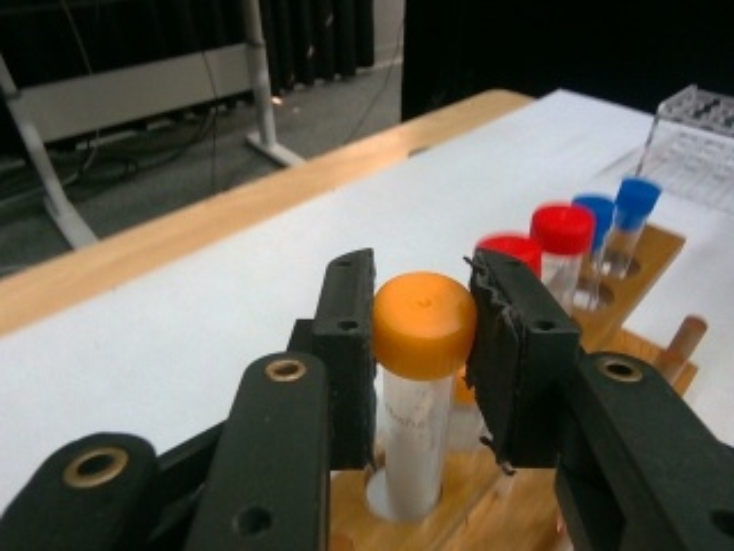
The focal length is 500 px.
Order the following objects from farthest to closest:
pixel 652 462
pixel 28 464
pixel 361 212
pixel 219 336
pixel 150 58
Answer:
pixel 150 58 → pixel 361 212 → pixel 219 336 → pixel 28 464 → pixel 652 462

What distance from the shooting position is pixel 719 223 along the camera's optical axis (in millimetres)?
410

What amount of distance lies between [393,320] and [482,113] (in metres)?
0.628

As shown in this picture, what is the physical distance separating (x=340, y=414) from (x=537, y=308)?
3.6 centimetres

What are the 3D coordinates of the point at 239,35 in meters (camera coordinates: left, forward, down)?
(0.528, 2.065, -0.997)

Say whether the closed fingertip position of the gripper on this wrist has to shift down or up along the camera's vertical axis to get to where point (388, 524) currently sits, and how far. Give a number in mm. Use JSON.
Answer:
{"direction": "down", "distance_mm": 61}

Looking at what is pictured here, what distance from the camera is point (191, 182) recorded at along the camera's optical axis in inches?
68.96

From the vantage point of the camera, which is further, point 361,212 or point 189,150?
point 189,150

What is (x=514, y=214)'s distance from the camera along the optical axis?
0.422m

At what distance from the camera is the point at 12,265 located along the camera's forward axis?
1.396 meters

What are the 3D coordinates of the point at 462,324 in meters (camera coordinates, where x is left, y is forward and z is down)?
(-0.017, 0.091, 0.009)

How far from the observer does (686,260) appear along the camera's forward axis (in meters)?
0.370

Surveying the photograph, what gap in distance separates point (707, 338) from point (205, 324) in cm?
31.7

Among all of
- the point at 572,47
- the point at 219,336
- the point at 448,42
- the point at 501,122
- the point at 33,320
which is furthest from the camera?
the point at 448,42

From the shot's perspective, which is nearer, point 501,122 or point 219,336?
point 219,336

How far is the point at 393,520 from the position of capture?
13.6cm

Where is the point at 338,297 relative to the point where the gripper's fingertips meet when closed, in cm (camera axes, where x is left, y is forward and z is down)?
(1.7, -2.5, -0.3)

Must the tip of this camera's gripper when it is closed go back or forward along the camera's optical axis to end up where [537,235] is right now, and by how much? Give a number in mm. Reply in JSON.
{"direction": "forward", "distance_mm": 56}

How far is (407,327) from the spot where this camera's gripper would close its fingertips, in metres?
0.024

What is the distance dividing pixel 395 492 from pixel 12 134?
7.130 ft

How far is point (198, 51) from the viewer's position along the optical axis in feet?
6.461

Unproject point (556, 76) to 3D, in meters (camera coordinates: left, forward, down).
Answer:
(-0.481, 1.249, -0.504)

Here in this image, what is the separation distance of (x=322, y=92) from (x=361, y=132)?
51.8cm

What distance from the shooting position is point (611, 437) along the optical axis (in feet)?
0.195

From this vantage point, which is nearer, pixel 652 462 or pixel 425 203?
pixel 652 462

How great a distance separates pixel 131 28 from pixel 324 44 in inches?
36.49

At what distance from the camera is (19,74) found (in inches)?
63.46
